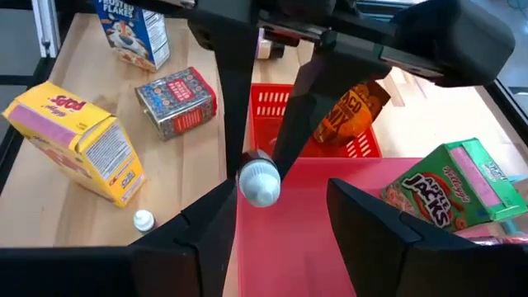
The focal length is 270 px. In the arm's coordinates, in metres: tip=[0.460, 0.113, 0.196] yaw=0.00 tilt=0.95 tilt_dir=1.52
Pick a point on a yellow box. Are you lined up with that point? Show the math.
Yellow box: pixel (75, 141)
Going straight down, the gripper lands at: (258, 273)
Error right in the image ≈ -0.142 m
Error up in the image ≈ 0.066 m
Image right, in the arm's axes = (cos(yaw), sin(yaw)) = (cos(0.00), sin(0.00)) = (1.000, 0.000)
Image up, in the arm's axes = (-sin(yaw), cos(yaw)) = (0.000, 1.000)
Move = error right * image right + error up * image up = -0.142 * (1.000, 0.000) + 0.066 * (0.000, 1.000) = (-0.142, 0.066) m
Goal = tip + move = (0.460, 0.113) + (-0.142, 0.066) = (0.318, 0.179) m
Distance to move = sqrt((-0.142)^2 + 0.066^2) = 0.157 m
Lined up (within 0.02 m)? 0.157 >= 0.02, so no
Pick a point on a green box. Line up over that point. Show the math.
Green box: pixel (450, 195)
Going straight down, the gripper lands at: (258, 273)
Error right in the image ≈ 0.172 m
Error up in the image ≈ 0.055 m
Image right, in the arm's axes = (cos(yaw), sin(yaw)) = (cos(0.00), sin(0.00)) = (1.000, 0.000)
Image up, in the arm's axes = (-sin(yaw), cos(yaw)) = (0.000, 1.000)
Move = error right * image right + error up * image up = 0.172 * (1.000, 0.000) + 0.055 * (0.000, 1.000) = (0.172, 0.055) m
Goal = tip + move = (0.460, 0.113) + (0.172, 0.055) = (0.632, 0.168) m
Distance to move = sqrt(0.172^2 + 0.055^2) = 0.181 m
Already lined up (within 0.02 m)? 0.181 >= 0.02, so no
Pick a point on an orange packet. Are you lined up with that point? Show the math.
Orange packet: pixel (346, 111)
Going straight down, the gripper lands at: (258, 273)
Error right in the image ≈ 0.101 m
Error up in the image ≈ 0.171 m
Image right, in the arm's axes = (cos(yaw), sin(yaw)) = (cos(0.00), sin(0.00)) = (1.000, 0.000)
Image up, in the arm's axes = (-sin(yaw), cos(yaw)) = (0.000, 1.000)
Move = error right * image right + error up * image up = 0.101 * (1.000, 0.000) + 0.171 * (0.000, 1.000) = (0.101, 0.171) m
Goal = tip + move = (0.460, 0.113) + (0.101, 0.171) = (0.561, 0.284) m
Distance to move = sqrt(0.101^2 + 0.171^2) = 0.199 m
Lined up (within 0.02 m)? 0.199 >= 0.02, so no
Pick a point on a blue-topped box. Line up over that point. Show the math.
Blue-topped box: pixel (132, 33)
Going straight down, the gripper lands at: (258, 273)
Error right in the image ≈ -0.175 m
Error up in the image ≈ 0.276 m
Image right, in the arm's axes = (cos(yaw), sin(yaw)) = (cos(0.00), sin(0.00)) = (1.000, 0.000)
Image up, in the arm's axes = (-sin(yaw), cos(yaw)) = (0.000, 1.000)
Move = error right * image right + error up * image up = -0.175 * (1.000, 0.000) + 0.276 * (0.000, 1.000) = (-0.175, 0.276) m
Goal = tip + move = (0.460, 0.113) + (-0.175, 0.276) = (0.285, 0.389) m
Distance to move = sqrt((-0.175)^2 + 0.276^2) = 0.327 m
Already lined up (within 0.02 m)? 0.327 >= 0.02, so no
